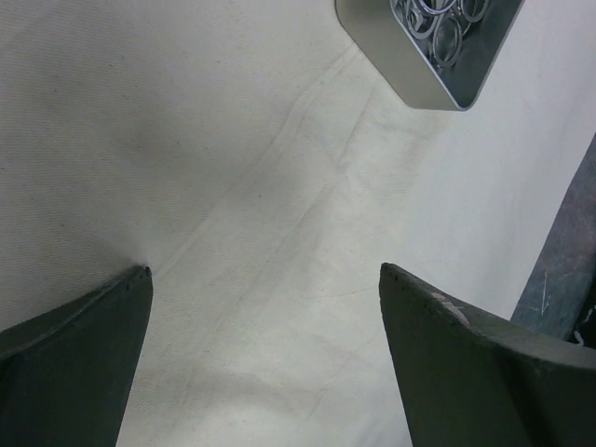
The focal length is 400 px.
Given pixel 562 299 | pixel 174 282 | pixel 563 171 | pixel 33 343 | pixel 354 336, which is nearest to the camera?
pixel 33 343

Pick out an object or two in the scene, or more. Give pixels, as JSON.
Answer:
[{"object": "tray", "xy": [436, 65]}]

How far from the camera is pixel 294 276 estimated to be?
19.6 cm

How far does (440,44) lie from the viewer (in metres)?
0.214

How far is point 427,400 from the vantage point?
10.7cm

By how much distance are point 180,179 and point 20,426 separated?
9.3cm

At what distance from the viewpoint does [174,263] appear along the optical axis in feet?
0.496

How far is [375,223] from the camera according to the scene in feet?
0.745

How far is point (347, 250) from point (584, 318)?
0.548 m

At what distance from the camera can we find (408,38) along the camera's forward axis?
166 millimetres

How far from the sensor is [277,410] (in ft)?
0.700

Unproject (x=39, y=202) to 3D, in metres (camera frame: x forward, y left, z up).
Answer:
(0.116, 0.078, 0.006)

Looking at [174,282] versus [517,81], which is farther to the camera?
[517,81]

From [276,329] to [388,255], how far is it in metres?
0.086

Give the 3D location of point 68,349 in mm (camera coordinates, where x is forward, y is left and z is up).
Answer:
(84, 51, -28)

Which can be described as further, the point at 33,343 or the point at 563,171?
the point at 563,171

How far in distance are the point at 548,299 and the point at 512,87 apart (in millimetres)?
302

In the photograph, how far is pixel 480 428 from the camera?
82 mm
